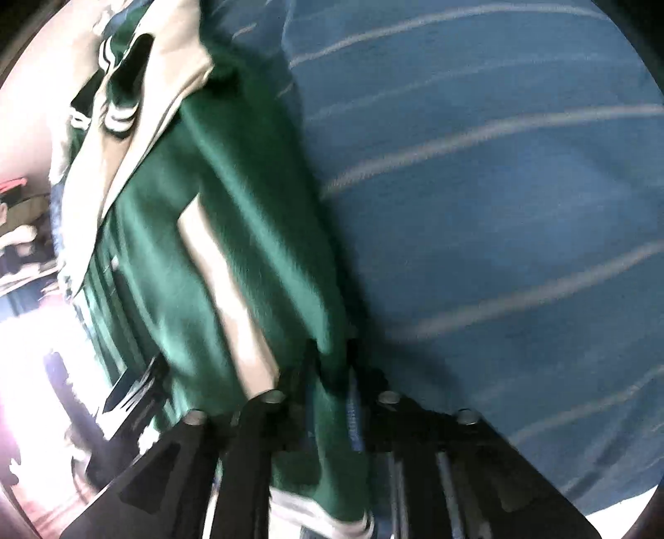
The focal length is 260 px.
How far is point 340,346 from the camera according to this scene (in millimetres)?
98

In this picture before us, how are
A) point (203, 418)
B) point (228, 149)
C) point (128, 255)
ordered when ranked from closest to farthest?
point (203, 418), point (228, 149), point (128, 255)

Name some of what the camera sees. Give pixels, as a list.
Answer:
- blue striped bedcover (498, 186)

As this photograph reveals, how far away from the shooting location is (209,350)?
126 mm

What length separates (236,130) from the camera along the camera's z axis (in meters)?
0.094

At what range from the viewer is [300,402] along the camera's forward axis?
0.071m

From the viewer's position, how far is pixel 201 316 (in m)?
0.123

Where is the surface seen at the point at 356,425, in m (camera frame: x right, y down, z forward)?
(0.008, 0.044, 0.069)

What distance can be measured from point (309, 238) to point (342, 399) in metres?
0.069

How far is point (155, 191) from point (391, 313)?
0.152 metres

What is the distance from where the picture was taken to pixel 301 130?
0.112 m

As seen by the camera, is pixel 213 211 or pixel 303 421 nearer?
pixel 303 421

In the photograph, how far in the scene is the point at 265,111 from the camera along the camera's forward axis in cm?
10.0

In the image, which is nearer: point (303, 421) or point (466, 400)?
point (303, 421)

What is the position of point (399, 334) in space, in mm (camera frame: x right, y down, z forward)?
(33, 25, 115)

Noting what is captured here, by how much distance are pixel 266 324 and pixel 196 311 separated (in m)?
0.044

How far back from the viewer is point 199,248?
0.386 ft

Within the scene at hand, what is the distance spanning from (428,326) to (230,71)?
16.4 centimetres
